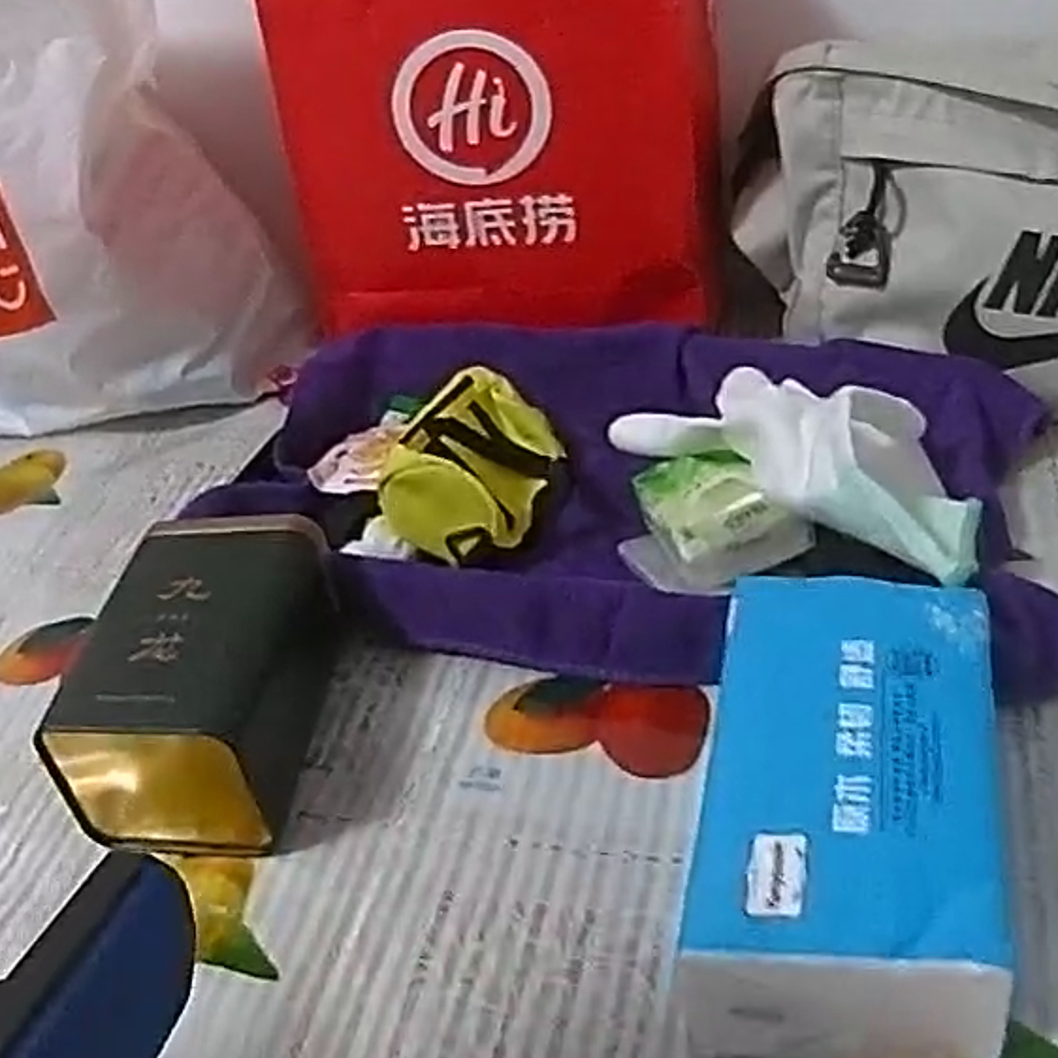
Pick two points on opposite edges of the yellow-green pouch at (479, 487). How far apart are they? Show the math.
Actual size ≈ 7.6 cm
Edge pixels: (408, 417), (531, 539)
Size in the image = √((531 − 408)² + (539 − 417)²) = 173 px
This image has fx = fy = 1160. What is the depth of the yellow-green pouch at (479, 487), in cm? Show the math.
Distance from the camera = focal length × actual size / size in the image = 1160 × 7.6 / 173 = 51.0 cm
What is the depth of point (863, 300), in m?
0.575
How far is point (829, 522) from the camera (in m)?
0.435
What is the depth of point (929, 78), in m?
0.540
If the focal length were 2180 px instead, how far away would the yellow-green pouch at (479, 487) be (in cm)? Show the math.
Distance from the camera = focal length × actual size / size in the image = 2180 × 7.6 / 173 = 95.8 cm
